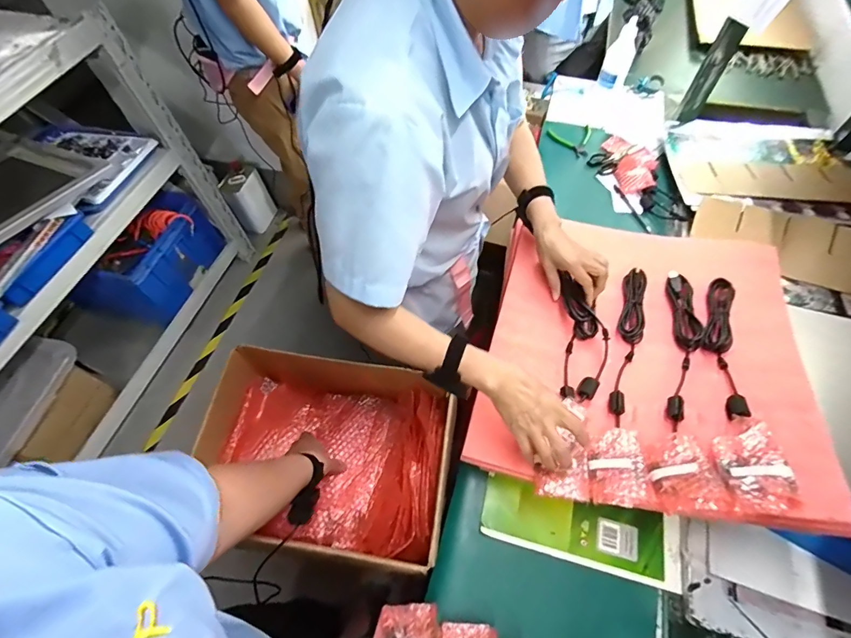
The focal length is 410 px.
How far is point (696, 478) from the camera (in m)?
0.504
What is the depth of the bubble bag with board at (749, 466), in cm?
48.5
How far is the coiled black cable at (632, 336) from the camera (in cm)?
66.1
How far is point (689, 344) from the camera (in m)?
0.614
